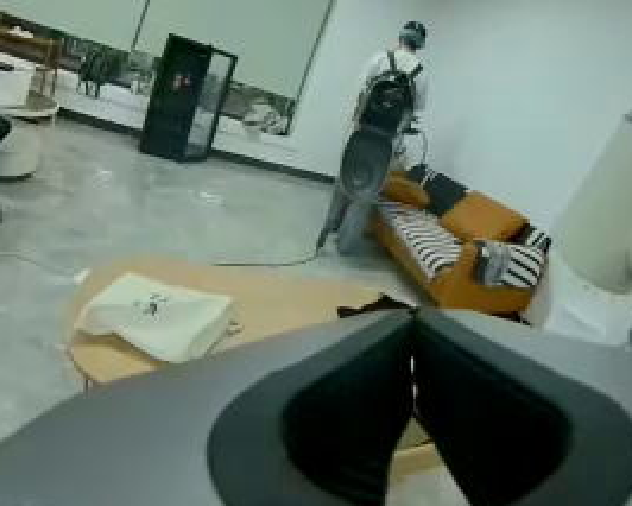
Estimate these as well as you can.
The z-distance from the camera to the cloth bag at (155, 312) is 0.82 metres.
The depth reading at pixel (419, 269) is 2.02 metres.
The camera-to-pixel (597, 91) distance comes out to 1.55 metres.
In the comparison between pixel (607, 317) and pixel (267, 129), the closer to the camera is pixel (607, 317).
